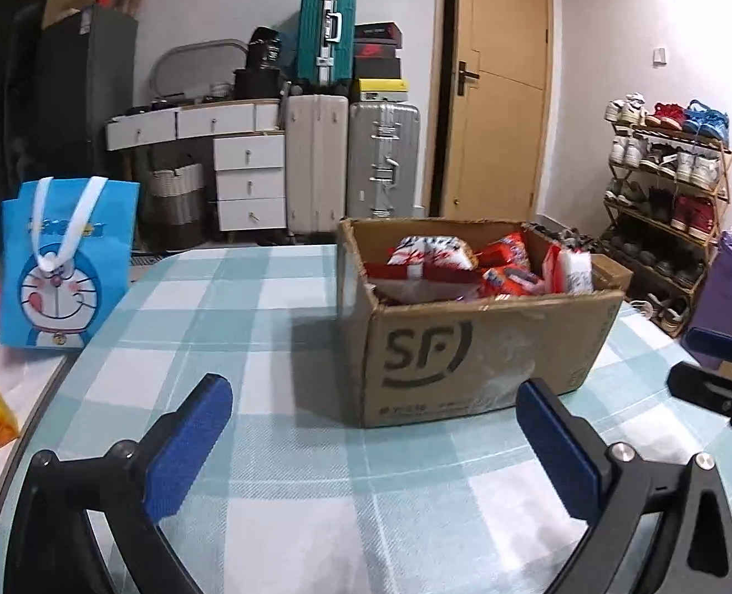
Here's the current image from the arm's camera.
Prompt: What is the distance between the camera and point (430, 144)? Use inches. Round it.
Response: 90 in

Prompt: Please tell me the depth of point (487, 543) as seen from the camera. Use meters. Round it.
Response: 0.17 m

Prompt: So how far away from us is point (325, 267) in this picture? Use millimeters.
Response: 533 mm

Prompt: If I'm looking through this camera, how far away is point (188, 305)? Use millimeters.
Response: 413 mm

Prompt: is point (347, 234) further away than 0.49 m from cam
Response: no

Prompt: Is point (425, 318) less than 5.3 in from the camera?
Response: no

